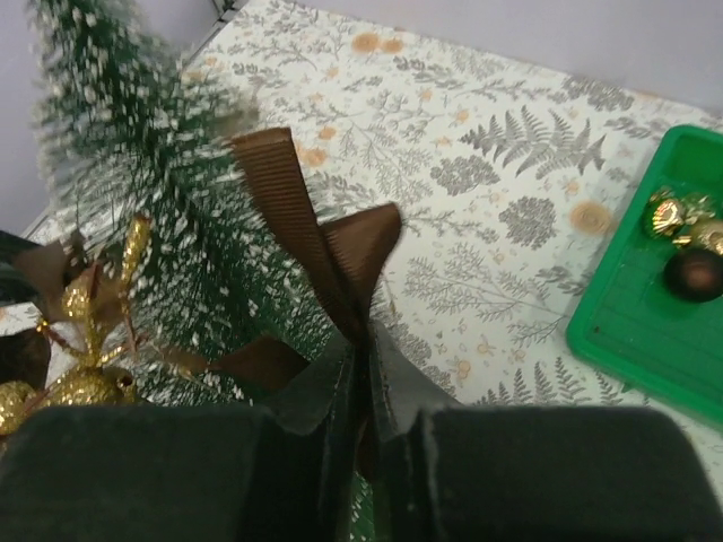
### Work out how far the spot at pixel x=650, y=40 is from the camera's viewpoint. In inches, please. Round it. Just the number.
18

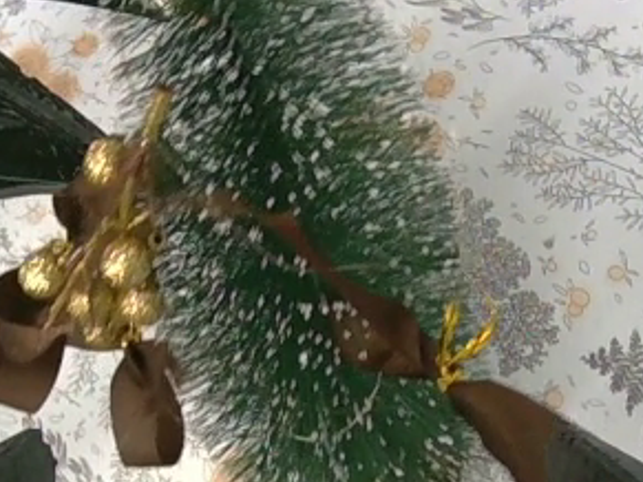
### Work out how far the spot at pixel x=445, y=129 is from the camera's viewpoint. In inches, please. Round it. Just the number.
22

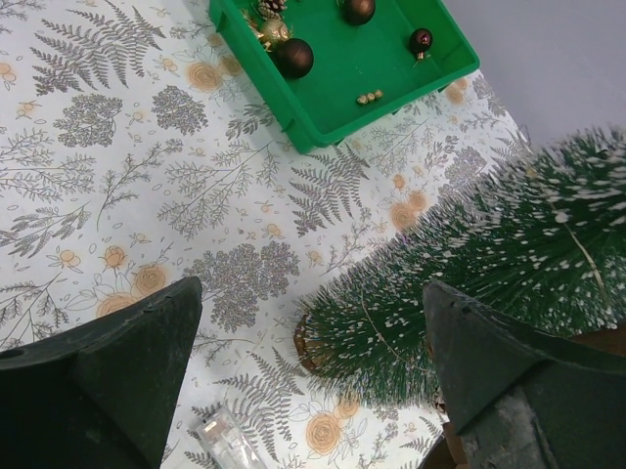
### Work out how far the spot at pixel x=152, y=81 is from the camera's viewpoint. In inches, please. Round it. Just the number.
17

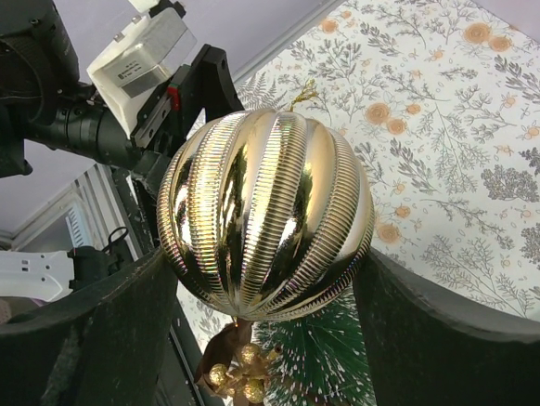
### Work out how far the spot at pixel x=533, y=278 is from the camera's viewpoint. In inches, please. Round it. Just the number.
18

